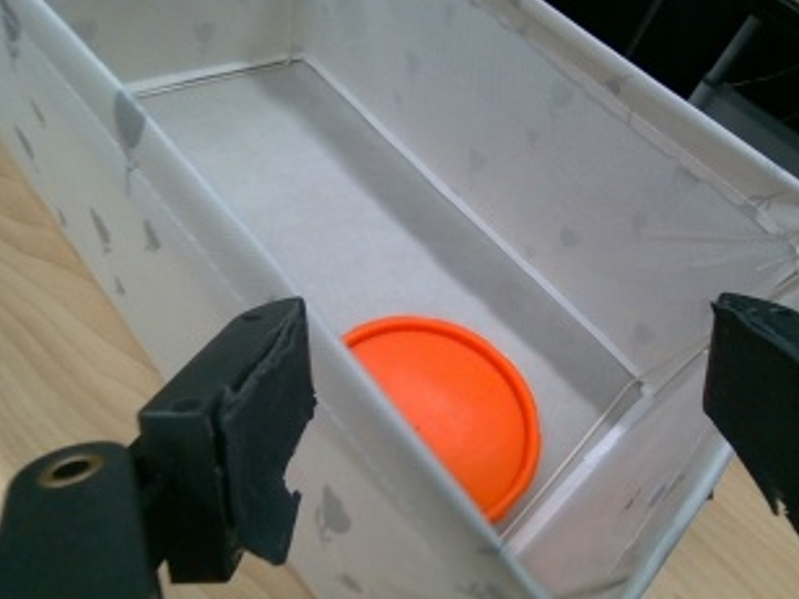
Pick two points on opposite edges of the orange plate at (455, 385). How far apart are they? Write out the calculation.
Actual span ≈ 13.4 cm
Opposite edges: (397, 317), (531, 478)
Apparent span = √((531 - 397)² + (478 - 317)²) = 209 px
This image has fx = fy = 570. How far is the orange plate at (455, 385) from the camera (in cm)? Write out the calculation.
Depth = focal length × actual span / apparent span = 570 × 13.4 / 209 = 36.5 cm
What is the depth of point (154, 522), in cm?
6.0
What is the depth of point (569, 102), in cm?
38.6
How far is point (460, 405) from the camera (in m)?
0.361
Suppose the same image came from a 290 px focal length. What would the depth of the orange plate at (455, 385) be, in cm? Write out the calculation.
Depth = focal length × actual span / apparent span = 290 × 13.4 / 209 = 18.6 cm
